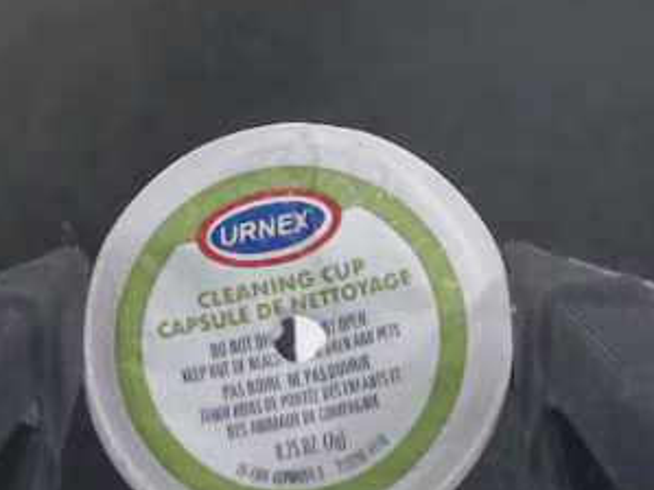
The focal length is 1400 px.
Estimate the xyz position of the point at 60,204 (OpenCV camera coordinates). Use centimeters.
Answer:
(-5.8, -0.9, 30.1)

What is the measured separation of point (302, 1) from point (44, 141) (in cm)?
6.5

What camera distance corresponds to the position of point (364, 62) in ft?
1.009

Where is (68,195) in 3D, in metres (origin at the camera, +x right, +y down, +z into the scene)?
(-0.056, -0.011, 0.302)

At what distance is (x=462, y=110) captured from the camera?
0.993ft

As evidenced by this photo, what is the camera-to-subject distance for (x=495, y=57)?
306mm

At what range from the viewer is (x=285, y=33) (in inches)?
12.24

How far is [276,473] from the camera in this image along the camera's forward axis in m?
0.128

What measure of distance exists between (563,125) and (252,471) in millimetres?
187

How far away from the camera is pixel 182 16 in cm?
31.4

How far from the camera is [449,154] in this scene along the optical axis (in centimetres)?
29.9

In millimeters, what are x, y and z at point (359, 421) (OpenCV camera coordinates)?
(3, 16, 128)

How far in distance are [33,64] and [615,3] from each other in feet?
0.428

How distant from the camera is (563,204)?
294 mm

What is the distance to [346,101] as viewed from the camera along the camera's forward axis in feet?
1.000
